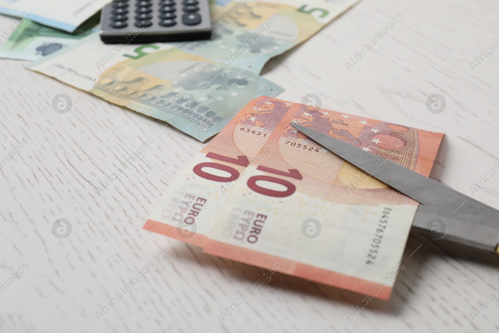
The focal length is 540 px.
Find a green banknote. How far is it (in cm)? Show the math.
Location: (157, 82)
Endpoints: (32, 62), (279, 92)
Span in pixels = sqrt((279 - 32)^2 + (92 - 62)^2) = 249 px
Actual span: about 11.3 cm
Distance = focal length * actual span / span in pixels = 540 * 11.3 / 249 = 24.5 cm
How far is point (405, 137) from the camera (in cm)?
20.1
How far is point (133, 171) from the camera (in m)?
0.20
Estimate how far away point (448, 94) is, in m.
0.24
